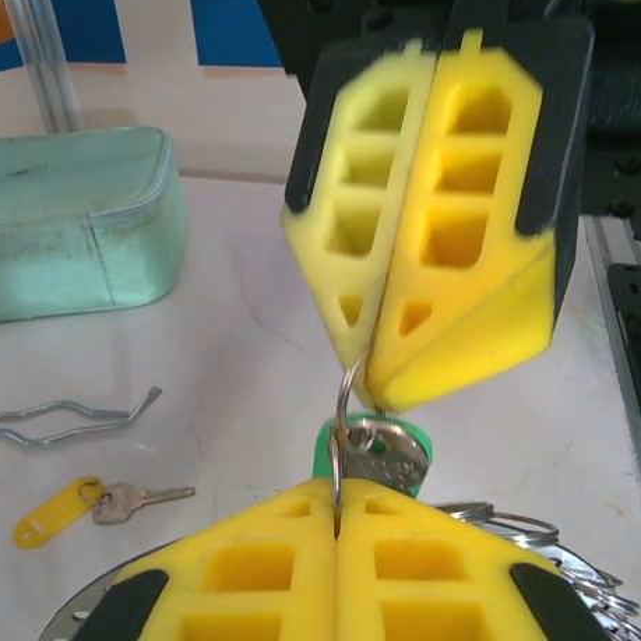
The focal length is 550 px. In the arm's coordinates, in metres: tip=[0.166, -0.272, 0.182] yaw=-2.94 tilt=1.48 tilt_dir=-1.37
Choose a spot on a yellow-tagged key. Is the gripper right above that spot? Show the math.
Yellow-tagged key: pixel (80, 495)
Going straight down, the gripper lands at: (339, 509)
Error right in the image: about -0.146 m
Error up in the image: about 0.139 m
Image right, in the arm's axes = (cos(yaw), sin(yaw)) = (cos(-2.94), sin(-2.94)) = (-0.980, -0.200)
Image up, in the arm's axes = (-sin(yaw), cos(yaw)) = (0.200, -0.980)
Move = error right * image right + error up * image up = -0.146 * (-0.980, -0.200) + 0.139 * (0.200, -0.980) = (0.171, -0.107) m
Goal = tip + move = (0.166, -0.272) + (0.171, -0.107) = (0.337, -0.379) m
Length of the move = sqrt(0.171^2 + (-0.107)^2) = 0.202 m
Lined up (within 0.02 m)? 0.202 >= 0.02, so no
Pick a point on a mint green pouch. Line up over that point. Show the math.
Mint green pouch: pixel (67, 222)
Going straight down, the gripper lands at: (339, 509)
Error right in the image: about -0.208 m
Error up in the image: about 0.327 m
Image right, in the arm's axes = (cos(yaw), sin(yaw)) = (cos(-2.94), sin(-2.94)) = (-0.980, -0.200)
Image up, in the arm's axes = (-sin(yaw), cos(yaw)) = (0.200, -0.980)
Move = error right * image right + error up * image up = -0.208 * (-0.980, -0.200) + 0.327 * (0.200, -0.980) = (0.269, -0.279) m
Goal = tip + move = (0.166, -0.272) + (0.269, -0.279) = (0.435, -0.551) m
Length of the move = sqrt(0.269^2 + (-0.279)^2) = 0.388 m
Lined up before the move (within 0.02 m)? 0.388 >= 0.02, so no
